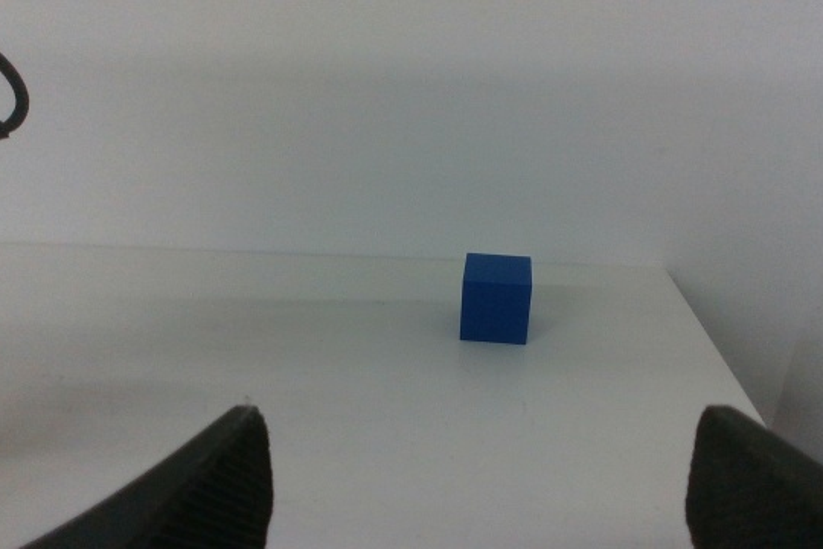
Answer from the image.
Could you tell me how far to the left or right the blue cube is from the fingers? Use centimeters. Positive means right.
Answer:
3.2
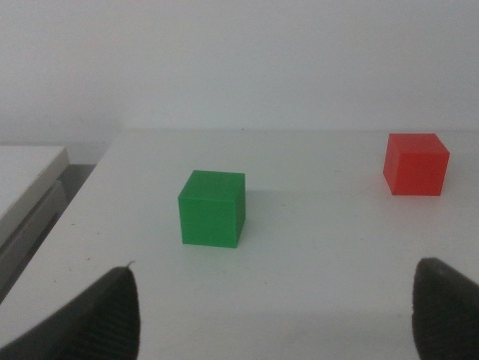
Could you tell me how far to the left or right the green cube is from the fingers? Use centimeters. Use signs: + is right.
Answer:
-4.5
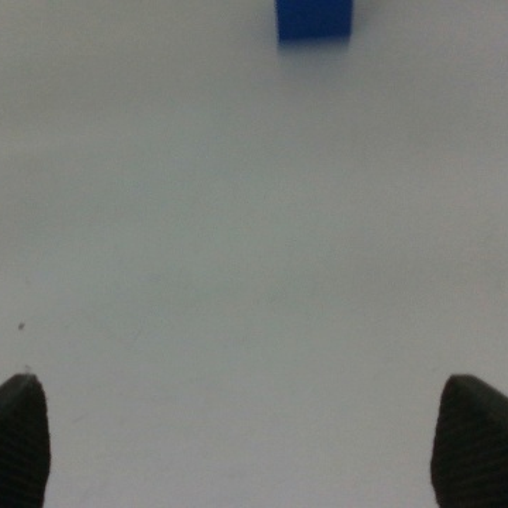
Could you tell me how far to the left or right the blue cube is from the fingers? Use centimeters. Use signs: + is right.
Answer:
6.8
